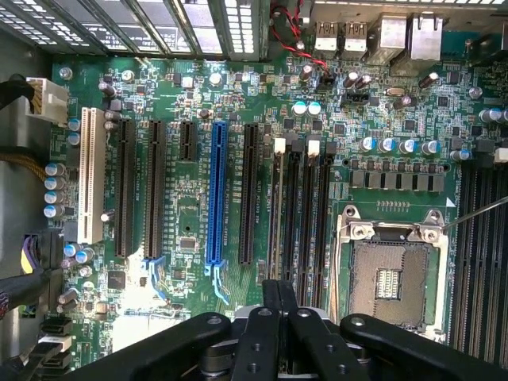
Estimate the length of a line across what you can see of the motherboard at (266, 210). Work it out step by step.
Real size ≈ 26.6 cm
Opposite edges: (52, 212), (457, 209)
Size in pixels = √((457 - 52)² + (212 - 209)²) = 405 px
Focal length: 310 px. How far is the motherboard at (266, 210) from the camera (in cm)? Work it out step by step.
Distance from the camera = focal length · real size / size in pixels = 310 · 26.6 / 405 = 20.4 cm
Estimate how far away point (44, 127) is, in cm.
20.7
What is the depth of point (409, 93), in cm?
20.4
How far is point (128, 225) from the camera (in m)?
0.205
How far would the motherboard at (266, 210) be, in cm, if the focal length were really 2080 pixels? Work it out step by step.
Distance from the camera = focal length · real size / size in pixels = 2080 · 26.6 / 405 = 136.6 cm
